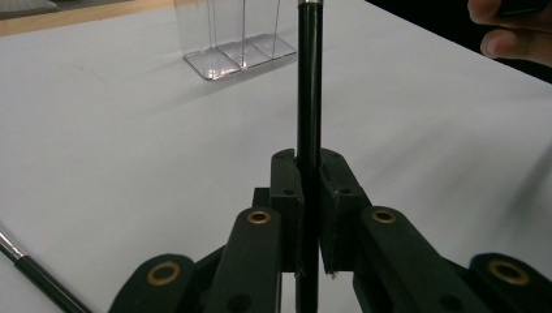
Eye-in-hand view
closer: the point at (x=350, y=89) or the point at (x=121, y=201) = the point at (x=121, y=201)
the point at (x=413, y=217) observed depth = 21 cm
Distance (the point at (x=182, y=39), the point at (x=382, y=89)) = 22 cm
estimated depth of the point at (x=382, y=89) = 31 cm
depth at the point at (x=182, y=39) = 29 cm
